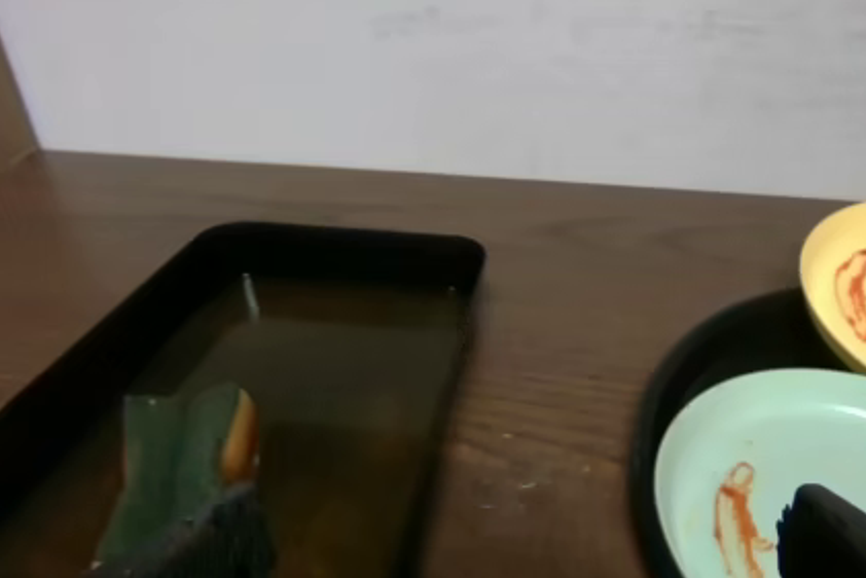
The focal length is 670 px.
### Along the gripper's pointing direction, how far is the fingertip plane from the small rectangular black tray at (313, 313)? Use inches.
11.8 inches

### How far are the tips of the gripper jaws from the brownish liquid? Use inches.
12.3 inches

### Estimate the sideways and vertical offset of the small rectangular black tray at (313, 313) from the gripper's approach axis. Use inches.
5.3 inches left, then 5.2 inches down

